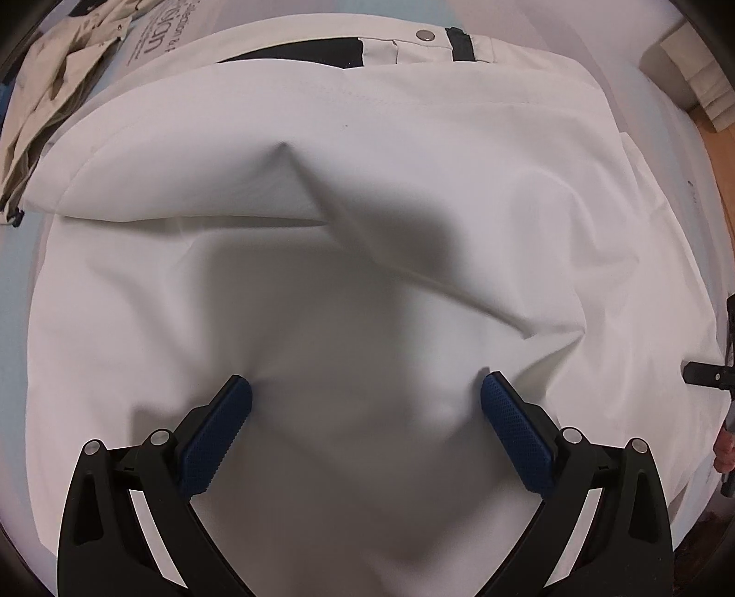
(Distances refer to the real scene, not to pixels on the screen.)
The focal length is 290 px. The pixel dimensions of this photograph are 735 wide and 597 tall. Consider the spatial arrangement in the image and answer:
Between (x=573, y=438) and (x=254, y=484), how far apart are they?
13.7cm

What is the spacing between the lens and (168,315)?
12.0 centimetres

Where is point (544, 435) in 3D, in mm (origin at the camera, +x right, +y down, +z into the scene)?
(55, 43, 68)

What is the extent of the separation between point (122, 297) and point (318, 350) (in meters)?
0.12

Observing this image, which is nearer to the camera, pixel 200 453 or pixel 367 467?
pixel 200 453

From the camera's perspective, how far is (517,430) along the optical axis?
8.2 cm

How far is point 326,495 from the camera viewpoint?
110 mm

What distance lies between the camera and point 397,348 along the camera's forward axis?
121mm

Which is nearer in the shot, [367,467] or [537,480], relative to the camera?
[537,480]

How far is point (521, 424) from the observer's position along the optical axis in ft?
0.26

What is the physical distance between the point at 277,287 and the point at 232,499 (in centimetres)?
11.3

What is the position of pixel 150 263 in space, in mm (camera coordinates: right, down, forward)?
(-119, -20, 122)

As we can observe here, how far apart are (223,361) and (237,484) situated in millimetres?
64

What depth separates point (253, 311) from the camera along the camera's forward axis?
0.12 m

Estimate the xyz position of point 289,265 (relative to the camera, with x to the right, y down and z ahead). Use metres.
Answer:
(-0.036, -0.015, 0.127)

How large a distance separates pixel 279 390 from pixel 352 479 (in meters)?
0.05

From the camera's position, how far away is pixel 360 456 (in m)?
0.12

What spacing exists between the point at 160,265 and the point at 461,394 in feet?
0.55

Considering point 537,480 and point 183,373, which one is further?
point 183,373

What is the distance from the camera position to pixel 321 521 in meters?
0.10

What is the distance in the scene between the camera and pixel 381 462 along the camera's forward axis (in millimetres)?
114
